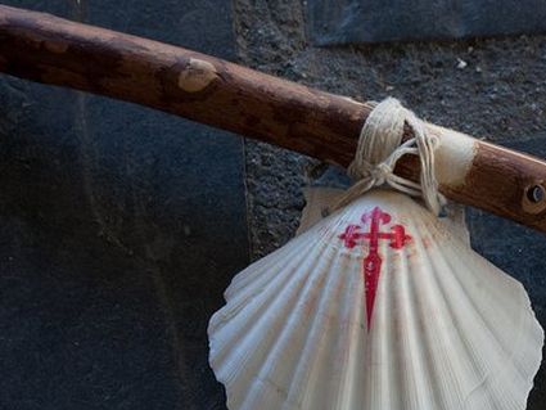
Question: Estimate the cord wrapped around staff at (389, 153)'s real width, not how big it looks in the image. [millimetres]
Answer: around 32 millimetres

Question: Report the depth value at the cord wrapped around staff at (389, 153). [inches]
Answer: around 21.3 inches

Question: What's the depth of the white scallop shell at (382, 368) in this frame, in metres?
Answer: around 0.544 metres

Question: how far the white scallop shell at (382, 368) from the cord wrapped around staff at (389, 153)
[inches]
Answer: around 2.9 inches

